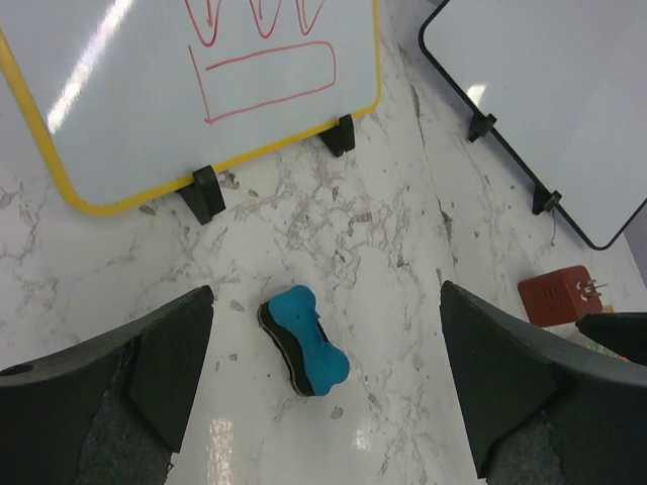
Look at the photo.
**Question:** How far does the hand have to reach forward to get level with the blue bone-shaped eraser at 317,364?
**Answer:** Roughly 25mm

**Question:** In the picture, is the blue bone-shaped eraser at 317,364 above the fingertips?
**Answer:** No

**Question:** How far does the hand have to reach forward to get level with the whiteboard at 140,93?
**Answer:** Roughly 122mm

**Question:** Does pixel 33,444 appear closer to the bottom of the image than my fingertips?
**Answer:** Yes

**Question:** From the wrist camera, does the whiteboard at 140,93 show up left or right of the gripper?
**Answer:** Left

